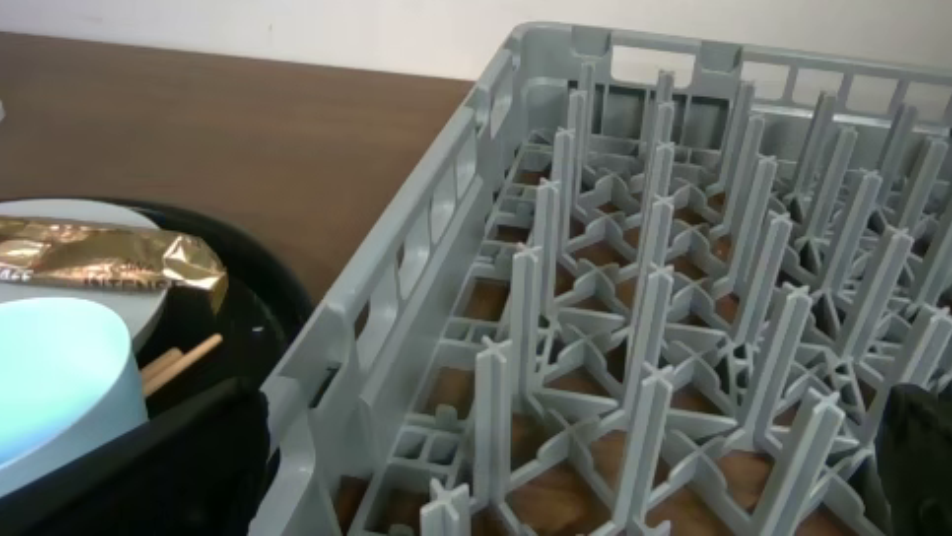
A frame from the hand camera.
To grasp the blue cup at (44, 379), the jaws have to slide left.
To be level with the blue cup at (44, 379), the gripper must still advance 0.10m.
Only counting the approach direction, the shiny golden-brown wrapper at (38, 251) is forward of the fingertip plane by 0.21m.
In the photo, the shiny golden-brown wrapper at (38, 251) is found to the left of the gripper.
